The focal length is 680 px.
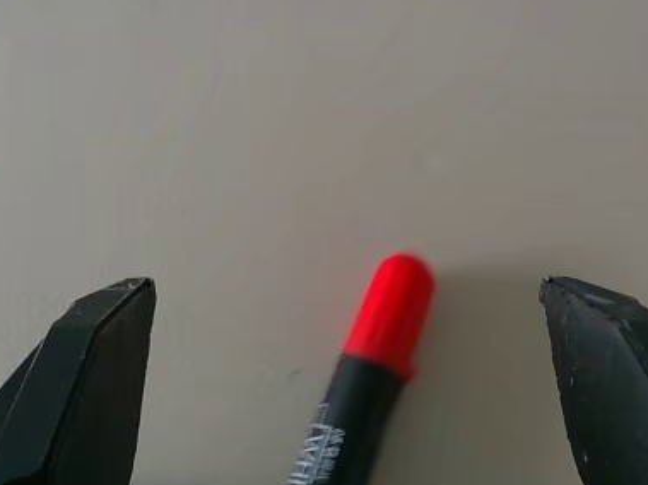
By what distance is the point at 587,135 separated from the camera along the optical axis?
0.733 ft

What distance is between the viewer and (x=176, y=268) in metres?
0.207

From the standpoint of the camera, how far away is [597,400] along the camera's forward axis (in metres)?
0.100

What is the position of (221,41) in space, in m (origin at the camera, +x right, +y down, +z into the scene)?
(-0.037, -0.072, 0.243)

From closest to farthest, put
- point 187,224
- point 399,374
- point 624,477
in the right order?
point 624,477, point 399,374, point 187,224

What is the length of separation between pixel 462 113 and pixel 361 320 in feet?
0.275

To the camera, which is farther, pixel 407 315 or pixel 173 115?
pixel 173 115

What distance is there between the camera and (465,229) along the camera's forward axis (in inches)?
8.29

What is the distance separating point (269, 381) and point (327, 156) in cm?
7.7

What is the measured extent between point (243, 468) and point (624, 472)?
0.115 metres

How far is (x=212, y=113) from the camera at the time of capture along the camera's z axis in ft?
0.755

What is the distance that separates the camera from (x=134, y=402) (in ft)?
0.353

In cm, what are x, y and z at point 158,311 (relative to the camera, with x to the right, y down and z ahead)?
(-5.0, 2.1, 20.2)

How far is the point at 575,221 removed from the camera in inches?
8.31

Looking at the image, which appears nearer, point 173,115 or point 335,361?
point 335,361

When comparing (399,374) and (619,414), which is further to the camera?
(399,374)

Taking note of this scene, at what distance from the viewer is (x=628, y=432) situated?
9.1 centimetres

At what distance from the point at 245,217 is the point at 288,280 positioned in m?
0.026

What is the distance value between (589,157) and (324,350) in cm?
10.6

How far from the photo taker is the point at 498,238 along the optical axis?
209mm

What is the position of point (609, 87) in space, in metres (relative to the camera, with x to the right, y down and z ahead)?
(0.096, -0.052, 0.231)

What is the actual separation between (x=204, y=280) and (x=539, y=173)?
0.111 m

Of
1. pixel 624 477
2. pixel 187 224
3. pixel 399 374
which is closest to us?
pixel 624 477
